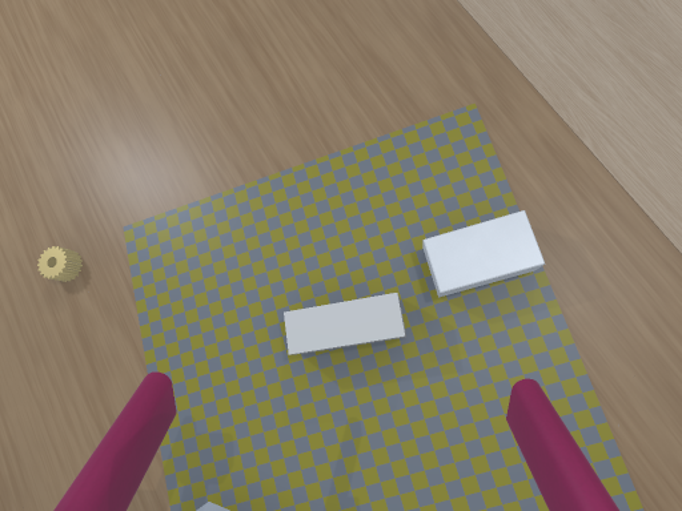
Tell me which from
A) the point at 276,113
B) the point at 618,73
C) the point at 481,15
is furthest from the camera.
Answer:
the point at 481,15

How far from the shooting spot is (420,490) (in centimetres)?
32.9

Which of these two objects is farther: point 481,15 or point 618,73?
point 481,15

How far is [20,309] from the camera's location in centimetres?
42.4

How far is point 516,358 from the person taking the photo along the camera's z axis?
1.104 ft

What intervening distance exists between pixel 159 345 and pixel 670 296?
0.414 m

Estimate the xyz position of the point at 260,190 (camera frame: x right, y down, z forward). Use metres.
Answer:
(-0.074, -0.059, 0.403)

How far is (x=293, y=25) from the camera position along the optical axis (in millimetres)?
436

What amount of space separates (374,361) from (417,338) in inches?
1.52

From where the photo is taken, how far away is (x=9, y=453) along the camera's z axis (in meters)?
0.395

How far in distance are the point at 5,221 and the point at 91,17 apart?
23.9cm

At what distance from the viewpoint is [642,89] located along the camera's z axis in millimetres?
975

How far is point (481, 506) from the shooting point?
0.320m

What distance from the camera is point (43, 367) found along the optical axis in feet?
1.334

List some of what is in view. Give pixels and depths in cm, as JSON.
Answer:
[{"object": "box", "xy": [482, 253], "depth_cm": 32.7}, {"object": "block", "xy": [344, 324], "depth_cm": 33.2}, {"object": "gear", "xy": [60, 264], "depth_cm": 40.3}]

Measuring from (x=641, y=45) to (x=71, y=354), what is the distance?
4.053ft

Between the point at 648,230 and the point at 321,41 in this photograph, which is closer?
the point at 648,230

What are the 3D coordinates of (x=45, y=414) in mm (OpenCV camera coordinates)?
(-266, 143, 397)
